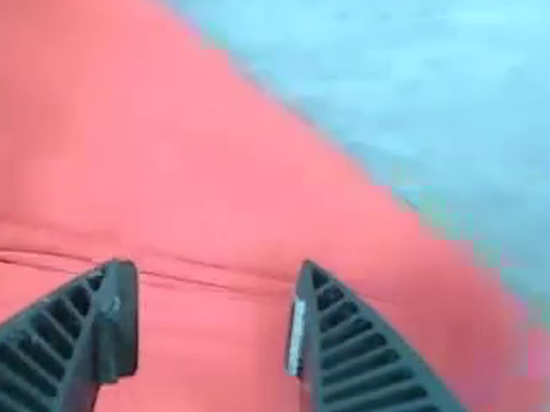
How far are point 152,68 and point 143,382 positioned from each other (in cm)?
9.2

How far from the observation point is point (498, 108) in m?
0.25

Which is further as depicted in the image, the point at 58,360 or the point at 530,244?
the point at 530,244

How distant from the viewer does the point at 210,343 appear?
0.22 meters

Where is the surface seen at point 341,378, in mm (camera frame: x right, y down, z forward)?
(9, 23, 107)

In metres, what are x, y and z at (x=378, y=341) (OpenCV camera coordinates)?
(0.015, 0.019, 0.115)

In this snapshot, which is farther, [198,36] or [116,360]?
[198,36]

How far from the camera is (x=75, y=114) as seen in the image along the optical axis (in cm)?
22.5

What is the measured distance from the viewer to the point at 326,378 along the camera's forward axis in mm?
106

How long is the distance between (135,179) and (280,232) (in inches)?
1.77

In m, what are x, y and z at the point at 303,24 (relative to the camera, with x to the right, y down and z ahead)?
(0.009, -0.056, 0.241)

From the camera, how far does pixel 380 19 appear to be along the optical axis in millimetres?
246

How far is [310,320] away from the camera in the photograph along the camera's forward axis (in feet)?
0.40

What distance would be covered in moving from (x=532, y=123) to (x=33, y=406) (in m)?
0.20

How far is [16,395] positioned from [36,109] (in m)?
0.14

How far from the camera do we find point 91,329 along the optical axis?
0.373 ft

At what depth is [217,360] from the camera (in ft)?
0.73

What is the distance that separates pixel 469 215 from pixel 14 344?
168 millimetres

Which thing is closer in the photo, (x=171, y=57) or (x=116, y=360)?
(x=116, y=360)

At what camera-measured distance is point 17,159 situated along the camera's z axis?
221mm

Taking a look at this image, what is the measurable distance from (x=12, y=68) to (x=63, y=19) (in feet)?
0.07
